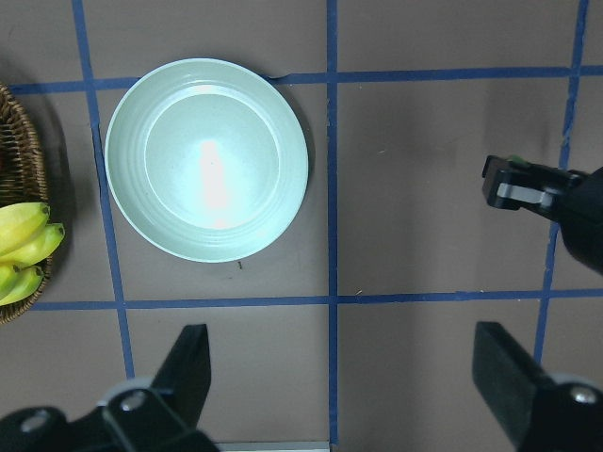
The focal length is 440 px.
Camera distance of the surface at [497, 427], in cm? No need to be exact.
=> The depth is 54cm.
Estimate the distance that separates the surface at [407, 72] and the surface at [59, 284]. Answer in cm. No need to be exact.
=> Somewhere around 43cm.
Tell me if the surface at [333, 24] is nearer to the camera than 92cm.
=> Yes
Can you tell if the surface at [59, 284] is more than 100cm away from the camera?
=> No
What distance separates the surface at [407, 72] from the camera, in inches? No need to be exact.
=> Somewhere near 17in.
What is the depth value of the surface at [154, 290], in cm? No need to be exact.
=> 49cm.
